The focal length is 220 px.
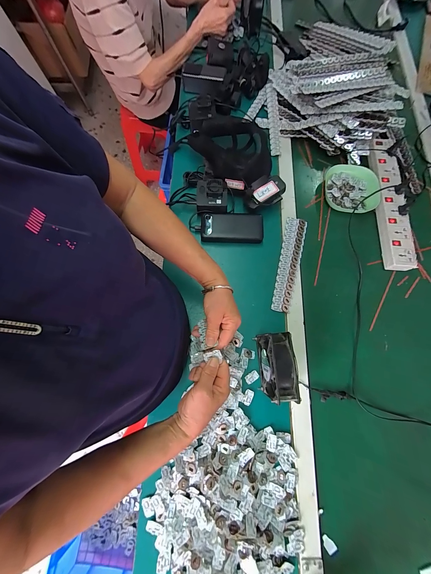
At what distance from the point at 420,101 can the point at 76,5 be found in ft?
3.506

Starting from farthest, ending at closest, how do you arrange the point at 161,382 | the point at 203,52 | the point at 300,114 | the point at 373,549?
the point at 203,52
the point at 300,114
the point at 373,549
the point at 161,382

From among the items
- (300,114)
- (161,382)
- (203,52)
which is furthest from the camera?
(203,52)

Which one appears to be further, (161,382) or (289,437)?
(289,437)

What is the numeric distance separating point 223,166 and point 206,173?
0.206 ft

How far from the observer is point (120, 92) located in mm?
860

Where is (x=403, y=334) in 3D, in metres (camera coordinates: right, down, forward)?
(0.431, 0.110, 0.498)

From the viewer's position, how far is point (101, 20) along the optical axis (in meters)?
0.618

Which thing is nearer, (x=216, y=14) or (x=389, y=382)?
(x=389, y=382)

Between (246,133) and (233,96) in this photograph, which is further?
(233,96)

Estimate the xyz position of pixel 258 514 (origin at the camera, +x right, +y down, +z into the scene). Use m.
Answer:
(0.079, 0.414, 0.395)

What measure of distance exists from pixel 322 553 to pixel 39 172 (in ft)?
2.298

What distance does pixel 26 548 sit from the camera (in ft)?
0.731

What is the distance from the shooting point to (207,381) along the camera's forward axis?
33.5 cm

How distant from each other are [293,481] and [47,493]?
407mm

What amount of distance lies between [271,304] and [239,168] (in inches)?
12.93

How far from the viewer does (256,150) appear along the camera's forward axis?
0.543 m

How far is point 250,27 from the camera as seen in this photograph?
2.362 ft

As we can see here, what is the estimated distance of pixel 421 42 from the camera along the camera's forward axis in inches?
28.80

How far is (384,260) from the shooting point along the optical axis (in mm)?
540

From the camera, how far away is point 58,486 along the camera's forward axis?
25.8 cm

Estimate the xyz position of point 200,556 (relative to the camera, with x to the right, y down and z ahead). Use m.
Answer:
(-0.027, 0.472, 0.380)

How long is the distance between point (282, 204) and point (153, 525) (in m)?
0.744
